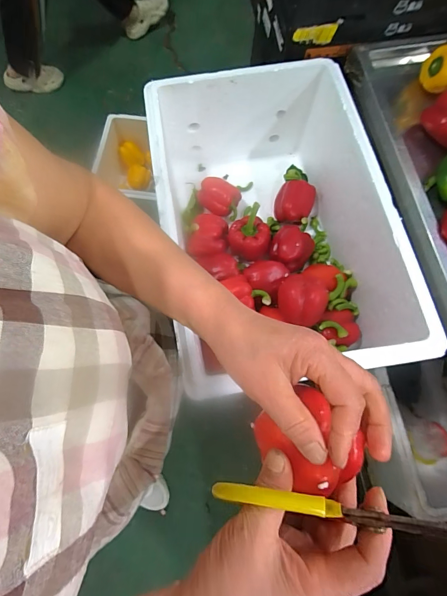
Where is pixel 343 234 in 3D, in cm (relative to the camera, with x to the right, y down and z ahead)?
(22.8, -12.6, 63.2)

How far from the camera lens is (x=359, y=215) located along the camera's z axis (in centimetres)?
57.1

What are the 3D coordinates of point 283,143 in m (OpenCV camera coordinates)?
(0.139, -0.364, 0.742)

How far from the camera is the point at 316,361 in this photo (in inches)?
9.61

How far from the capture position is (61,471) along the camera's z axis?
0.599 ft

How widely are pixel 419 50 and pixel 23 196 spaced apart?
2.509 feet

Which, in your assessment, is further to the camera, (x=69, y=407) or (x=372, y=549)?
(x=372, y=549)

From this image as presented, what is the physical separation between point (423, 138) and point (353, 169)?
0.129m

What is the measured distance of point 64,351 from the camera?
18.5cm

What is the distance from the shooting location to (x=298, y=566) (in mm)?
239

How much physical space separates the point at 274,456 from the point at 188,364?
0.676 feet

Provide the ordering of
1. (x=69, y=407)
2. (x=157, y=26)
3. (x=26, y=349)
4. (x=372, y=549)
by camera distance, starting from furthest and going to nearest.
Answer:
(x=157, y=26)
(x=372, y=549)
(x=69, y=407)
(x=26, y=349)

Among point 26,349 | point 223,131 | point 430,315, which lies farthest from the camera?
point 223,131

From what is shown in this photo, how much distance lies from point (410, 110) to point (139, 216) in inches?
23.38

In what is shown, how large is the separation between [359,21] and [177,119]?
371mm

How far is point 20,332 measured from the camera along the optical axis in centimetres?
15.7

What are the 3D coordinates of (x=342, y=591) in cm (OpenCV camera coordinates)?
(7.2, 17.8, 23.0)

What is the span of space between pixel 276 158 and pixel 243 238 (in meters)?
0.269

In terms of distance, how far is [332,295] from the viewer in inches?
24.04

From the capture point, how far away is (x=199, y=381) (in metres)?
0.444

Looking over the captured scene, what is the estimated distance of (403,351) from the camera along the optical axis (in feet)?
1.461

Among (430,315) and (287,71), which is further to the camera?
(287,71)

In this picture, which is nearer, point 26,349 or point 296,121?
point 26,349
